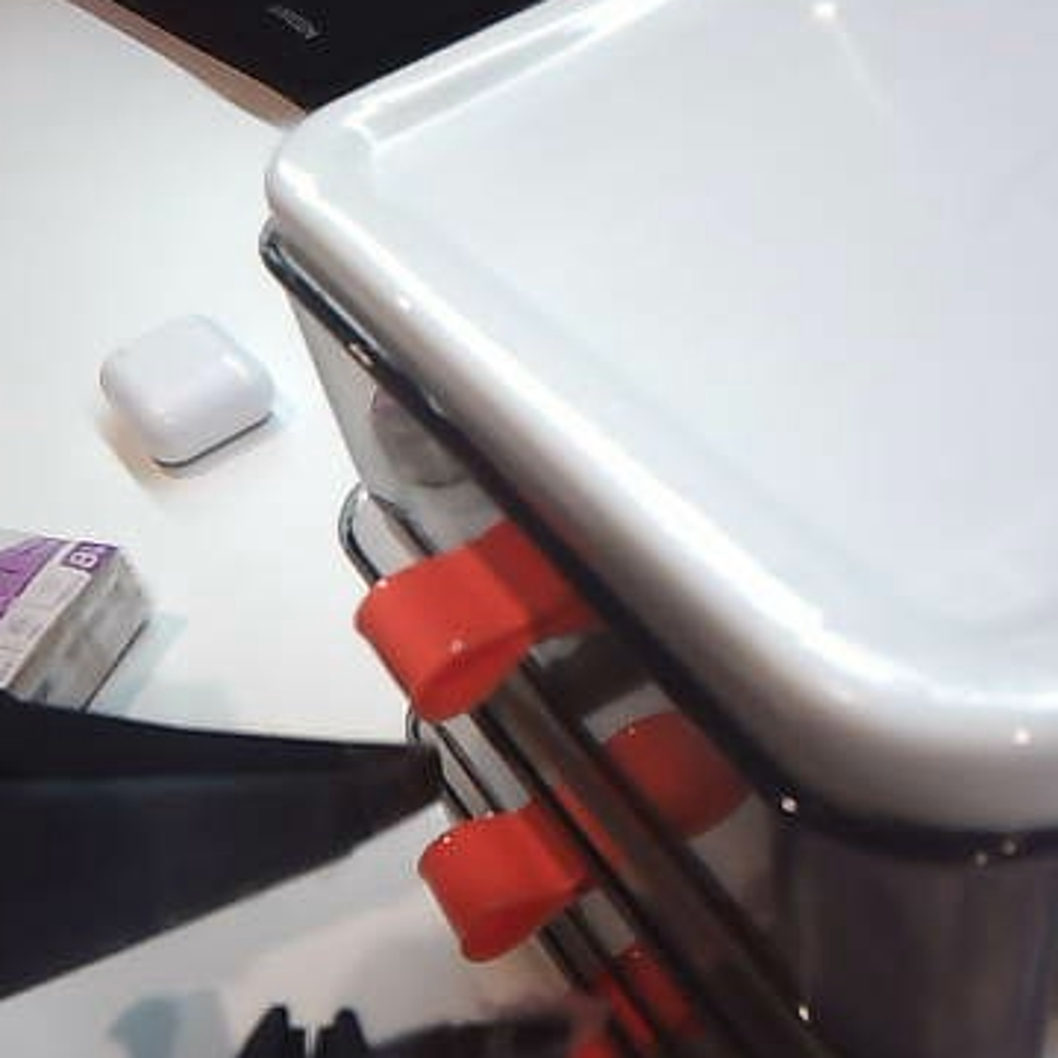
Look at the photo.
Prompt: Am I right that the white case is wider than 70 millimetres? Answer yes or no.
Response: No

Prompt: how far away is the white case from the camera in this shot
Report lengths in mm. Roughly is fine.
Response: 390 millimetres

